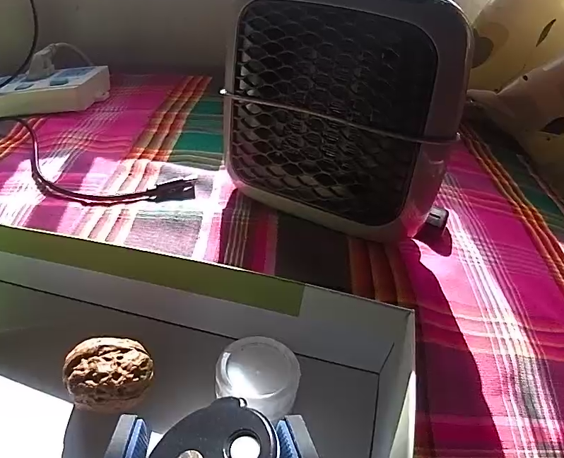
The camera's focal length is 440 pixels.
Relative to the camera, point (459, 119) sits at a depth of 7.3 inches.
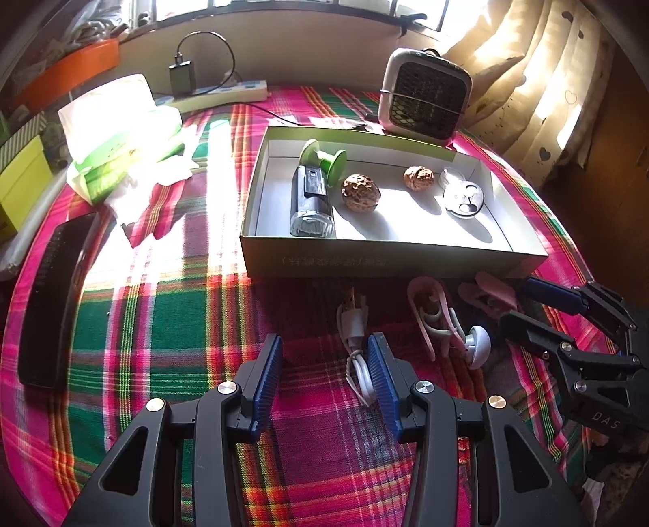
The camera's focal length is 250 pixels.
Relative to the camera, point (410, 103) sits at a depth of 10.0 inches.
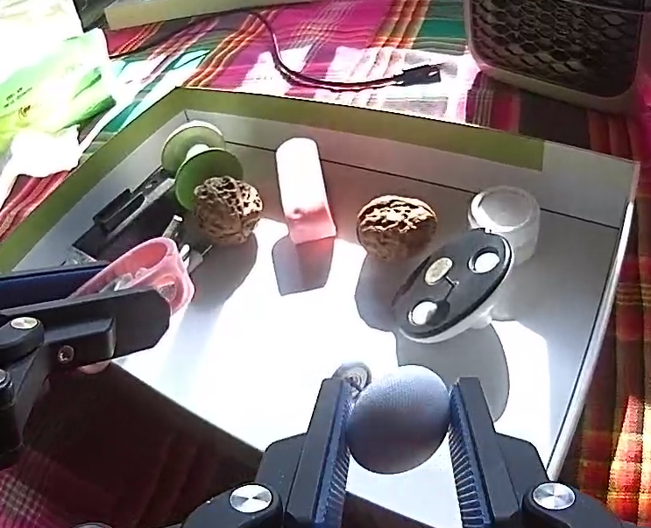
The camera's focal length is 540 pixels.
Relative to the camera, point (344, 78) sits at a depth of 12.6 inches.
